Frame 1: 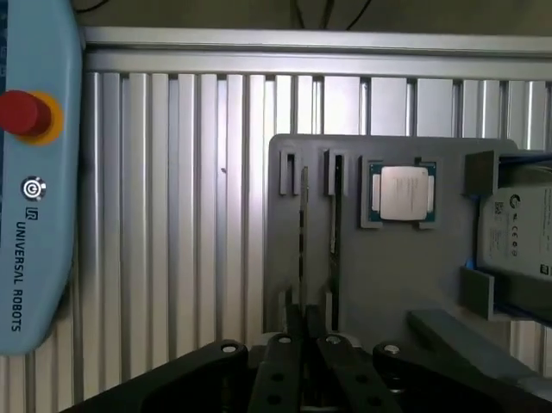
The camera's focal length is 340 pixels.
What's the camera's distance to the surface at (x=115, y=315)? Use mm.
282
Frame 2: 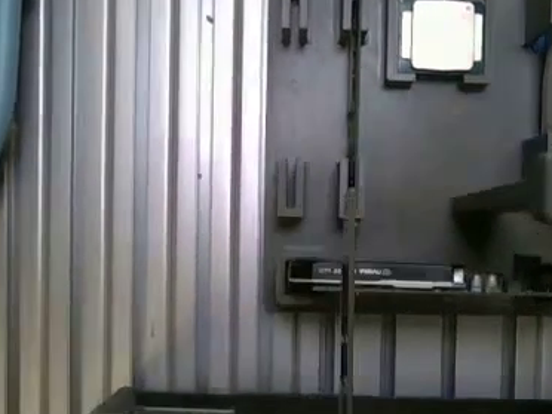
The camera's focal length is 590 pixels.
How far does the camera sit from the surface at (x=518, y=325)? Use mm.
367
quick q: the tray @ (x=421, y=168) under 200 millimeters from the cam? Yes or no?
no
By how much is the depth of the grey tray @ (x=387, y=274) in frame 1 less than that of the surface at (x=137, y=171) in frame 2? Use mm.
98
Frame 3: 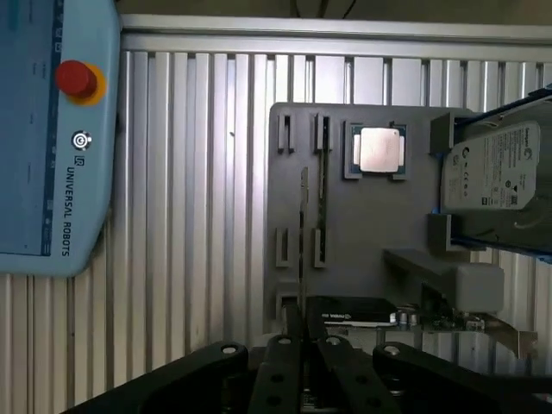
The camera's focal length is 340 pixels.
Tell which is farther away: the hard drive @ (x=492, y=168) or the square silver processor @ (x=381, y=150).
square silver processor
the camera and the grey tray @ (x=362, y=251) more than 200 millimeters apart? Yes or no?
yes
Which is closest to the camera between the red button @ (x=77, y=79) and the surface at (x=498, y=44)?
red button @ (x=77, y=79)
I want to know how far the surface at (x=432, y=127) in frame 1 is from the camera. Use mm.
284
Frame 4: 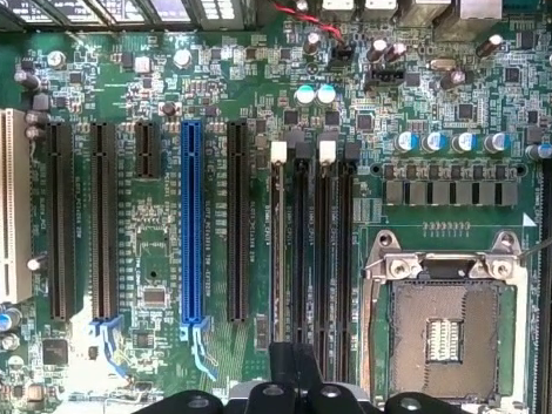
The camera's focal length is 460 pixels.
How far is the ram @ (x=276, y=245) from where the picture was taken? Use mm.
212
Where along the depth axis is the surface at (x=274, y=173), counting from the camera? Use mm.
208
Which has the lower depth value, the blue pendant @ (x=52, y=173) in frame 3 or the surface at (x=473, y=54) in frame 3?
blue pendant @ (x=52, y=173) in frame 3
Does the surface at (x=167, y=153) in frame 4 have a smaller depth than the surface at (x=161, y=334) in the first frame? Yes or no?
yes
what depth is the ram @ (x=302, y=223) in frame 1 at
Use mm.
276
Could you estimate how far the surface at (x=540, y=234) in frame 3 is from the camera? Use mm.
217
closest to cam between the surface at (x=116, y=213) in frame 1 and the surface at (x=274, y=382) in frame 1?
surface at (x=274, y=382) in frame 1
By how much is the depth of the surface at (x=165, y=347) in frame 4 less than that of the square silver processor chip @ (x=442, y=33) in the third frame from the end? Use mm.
143
